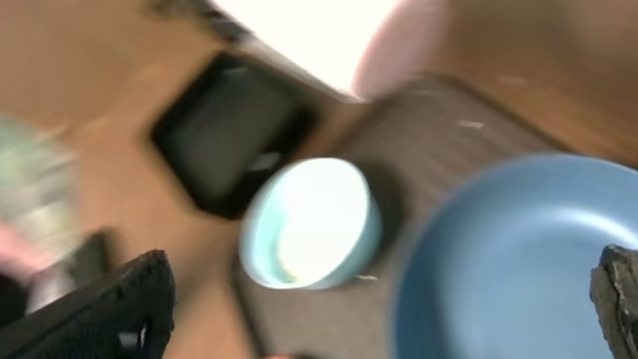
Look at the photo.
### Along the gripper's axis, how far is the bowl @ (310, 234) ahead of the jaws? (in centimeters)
25.7 centimeters

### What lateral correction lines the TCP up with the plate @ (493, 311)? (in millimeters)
81 millimeters to the right

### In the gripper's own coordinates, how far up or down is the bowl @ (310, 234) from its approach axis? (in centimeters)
18.9 centimeters down

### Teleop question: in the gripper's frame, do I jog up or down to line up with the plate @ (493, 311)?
down

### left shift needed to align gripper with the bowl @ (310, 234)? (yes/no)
yes

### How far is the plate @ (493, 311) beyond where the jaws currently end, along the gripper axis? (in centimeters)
14.9 centimeters

